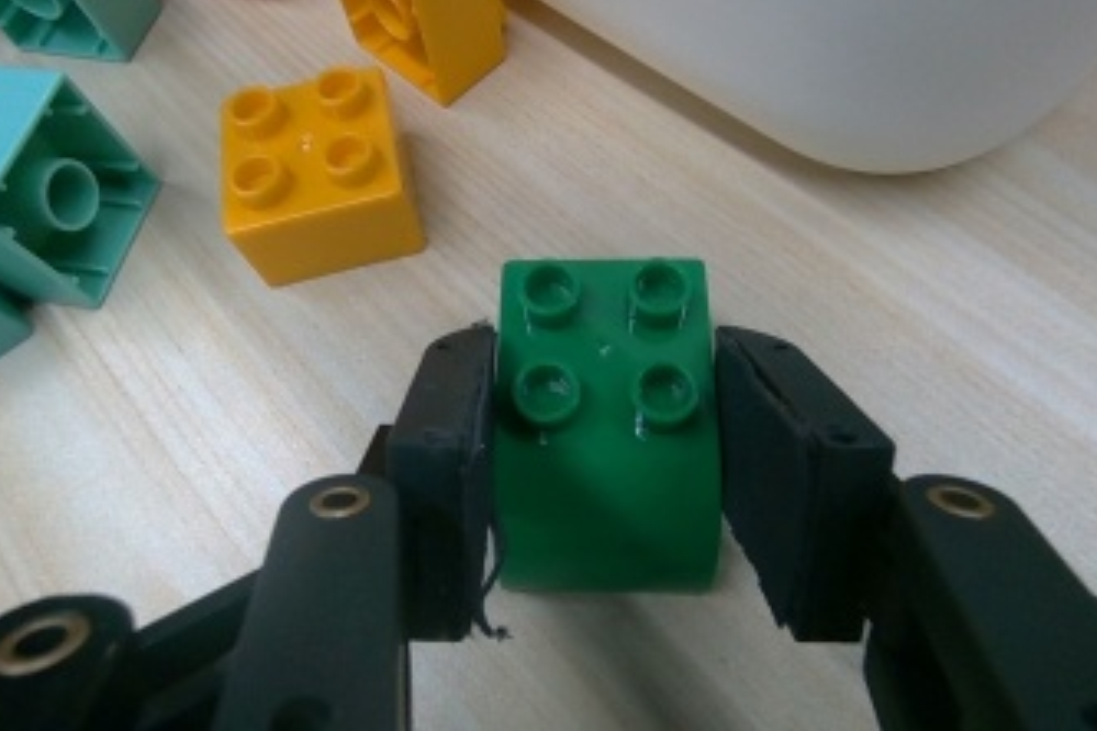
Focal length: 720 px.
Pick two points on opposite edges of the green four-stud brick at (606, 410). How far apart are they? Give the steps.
True span ~ 4.8 cm
Opposite edges: (606, 261), (606, 591)
Span in the image = 591 - 261 = 330 px
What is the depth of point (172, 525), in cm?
11.8
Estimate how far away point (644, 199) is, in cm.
13.9
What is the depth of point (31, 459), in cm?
12.6
